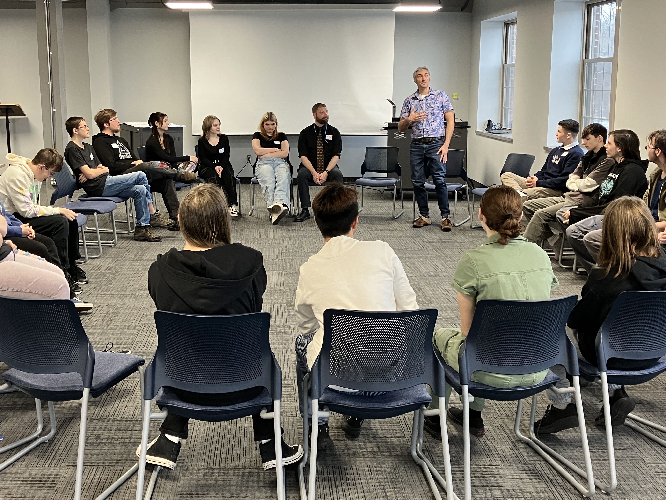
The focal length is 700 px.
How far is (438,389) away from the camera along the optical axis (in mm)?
2480

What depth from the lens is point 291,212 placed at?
27.5ft

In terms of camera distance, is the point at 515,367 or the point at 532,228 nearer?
the point at 515,367

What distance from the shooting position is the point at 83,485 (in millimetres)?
2655

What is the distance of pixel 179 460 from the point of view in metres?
2.87

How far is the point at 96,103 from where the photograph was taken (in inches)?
439

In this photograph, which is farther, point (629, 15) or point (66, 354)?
point (629, 15)

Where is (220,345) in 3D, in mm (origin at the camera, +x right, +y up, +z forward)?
(-364, -305, 2264)

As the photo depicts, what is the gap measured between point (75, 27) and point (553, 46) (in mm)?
8010

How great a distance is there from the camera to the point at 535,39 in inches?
355

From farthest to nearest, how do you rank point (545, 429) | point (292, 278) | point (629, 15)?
point (629, 15) → point (292, 278) → point (545, 429)

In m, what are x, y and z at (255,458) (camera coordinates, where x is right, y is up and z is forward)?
(-0.32, -0.85, 2.90)

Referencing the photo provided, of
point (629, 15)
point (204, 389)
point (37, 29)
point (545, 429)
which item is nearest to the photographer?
point (204, 389)

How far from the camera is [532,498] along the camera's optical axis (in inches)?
105

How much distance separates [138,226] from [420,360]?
16.9 feet

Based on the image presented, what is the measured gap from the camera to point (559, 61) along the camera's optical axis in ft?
27.9

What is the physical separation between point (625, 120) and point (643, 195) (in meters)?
2.12

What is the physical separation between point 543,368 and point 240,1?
962 centimetres

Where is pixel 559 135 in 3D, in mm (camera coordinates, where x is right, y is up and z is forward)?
(2032, 1033, 6399)

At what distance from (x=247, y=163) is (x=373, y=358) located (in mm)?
9097

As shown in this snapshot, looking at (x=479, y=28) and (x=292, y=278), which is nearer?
(x=292, y=278)

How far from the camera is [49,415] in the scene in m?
3.06

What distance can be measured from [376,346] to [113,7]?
1054cm
